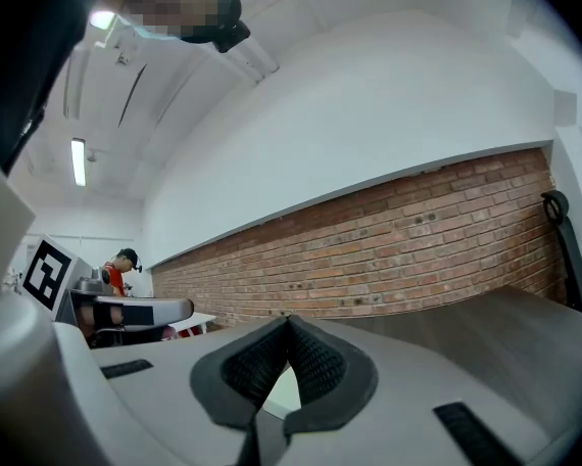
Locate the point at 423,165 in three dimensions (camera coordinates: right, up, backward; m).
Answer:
(0.595, 0.312, -0.542)

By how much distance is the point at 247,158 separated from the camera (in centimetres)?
106.8

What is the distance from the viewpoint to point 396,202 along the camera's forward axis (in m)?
0.697

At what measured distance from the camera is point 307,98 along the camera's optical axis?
2.794ft

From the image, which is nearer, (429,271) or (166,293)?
(429,271)

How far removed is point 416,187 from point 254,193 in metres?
0.944

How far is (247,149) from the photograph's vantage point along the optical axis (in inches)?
42.51

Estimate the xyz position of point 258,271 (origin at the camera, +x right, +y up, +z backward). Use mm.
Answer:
(-239, -283, -1108)

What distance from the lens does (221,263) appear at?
4.426 feet

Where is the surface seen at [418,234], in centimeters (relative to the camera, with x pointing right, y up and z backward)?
(62.5, -0.3, -63.5)

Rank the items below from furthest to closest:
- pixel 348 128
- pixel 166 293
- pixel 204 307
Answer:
1. pixel 166 293
2. pixel 204 307
3. pixel 348 128

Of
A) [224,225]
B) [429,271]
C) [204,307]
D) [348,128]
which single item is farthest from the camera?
[204,307]

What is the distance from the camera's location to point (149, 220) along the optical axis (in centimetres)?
257.4

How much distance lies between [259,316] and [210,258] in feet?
2.561

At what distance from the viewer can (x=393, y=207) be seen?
0.704m

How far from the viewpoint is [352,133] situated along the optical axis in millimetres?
698

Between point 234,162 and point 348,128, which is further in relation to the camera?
point 234,162

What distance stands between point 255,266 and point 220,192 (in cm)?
67.9

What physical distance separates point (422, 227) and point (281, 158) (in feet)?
2.862

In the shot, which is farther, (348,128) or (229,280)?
(229,280)

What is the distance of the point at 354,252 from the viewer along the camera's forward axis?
789mm

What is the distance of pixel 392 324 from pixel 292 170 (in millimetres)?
946

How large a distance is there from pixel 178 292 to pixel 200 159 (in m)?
1.847
